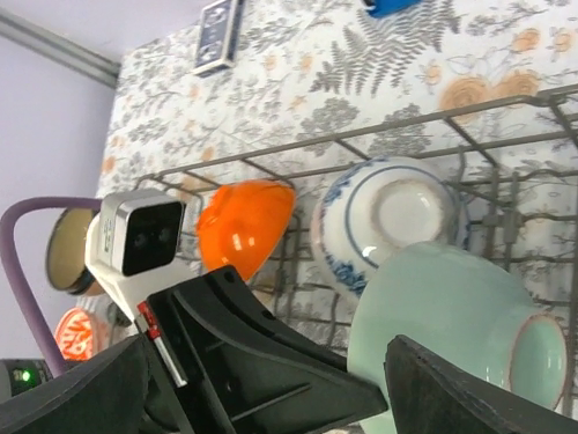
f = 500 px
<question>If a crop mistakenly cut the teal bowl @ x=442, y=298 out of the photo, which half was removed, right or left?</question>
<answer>right</answer>
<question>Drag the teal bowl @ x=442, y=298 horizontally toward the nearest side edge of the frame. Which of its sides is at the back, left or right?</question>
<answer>left</answer>
